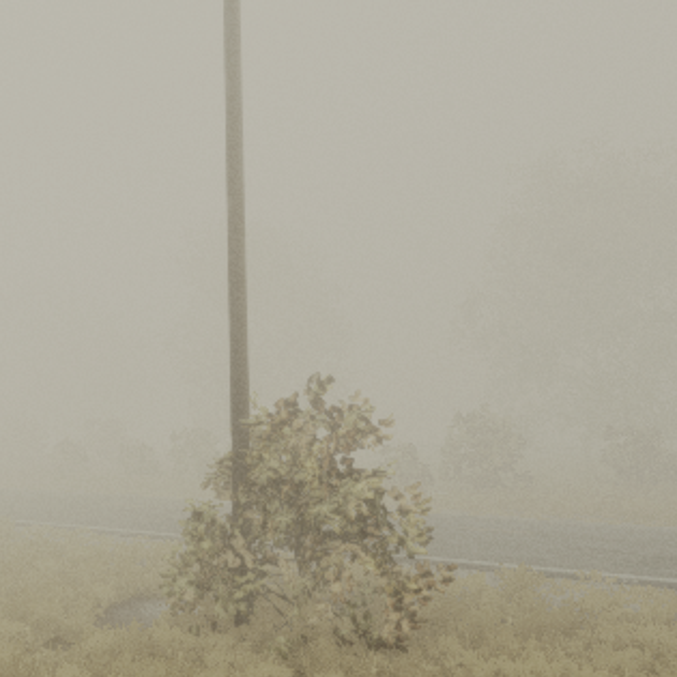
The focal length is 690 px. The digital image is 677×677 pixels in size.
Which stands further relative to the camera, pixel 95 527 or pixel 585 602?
pixel 95 527

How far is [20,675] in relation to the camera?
6.57m

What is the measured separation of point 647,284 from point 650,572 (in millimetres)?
28733

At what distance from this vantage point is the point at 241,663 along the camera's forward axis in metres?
8.07

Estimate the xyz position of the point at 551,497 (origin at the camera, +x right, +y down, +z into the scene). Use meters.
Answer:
(7.47, 5.96, 25.99)

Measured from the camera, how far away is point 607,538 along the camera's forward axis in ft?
55.8

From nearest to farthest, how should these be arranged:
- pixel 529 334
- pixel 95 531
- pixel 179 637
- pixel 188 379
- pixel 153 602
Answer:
pixel 179 637 < pixel 153 602 < pixel 95 531 < pixel 529 334 < pixel 188 379

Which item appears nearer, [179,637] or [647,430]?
[179,637]

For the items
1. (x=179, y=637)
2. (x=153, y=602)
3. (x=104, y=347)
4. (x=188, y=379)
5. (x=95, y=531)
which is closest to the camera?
(x=179, y=637)

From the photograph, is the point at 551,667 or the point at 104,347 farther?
the point at 104,347

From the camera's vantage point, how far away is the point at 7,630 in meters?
8.19

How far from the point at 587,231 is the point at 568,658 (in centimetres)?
3465

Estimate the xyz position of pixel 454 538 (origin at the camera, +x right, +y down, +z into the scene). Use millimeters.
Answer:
(2669, 4864, 16604)

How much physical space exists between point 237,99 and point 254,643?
750 cm

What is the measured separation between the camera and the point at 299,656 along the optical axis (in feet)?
27.3

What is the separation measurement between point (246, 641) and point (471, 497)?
1776 cm

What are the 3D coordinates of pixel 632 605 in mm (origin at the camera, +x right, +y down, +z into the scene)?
(4823, 4551, 11989)

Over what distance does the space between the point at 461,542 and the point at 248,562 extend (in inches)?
334

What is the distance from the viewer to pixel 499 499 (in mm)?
25573
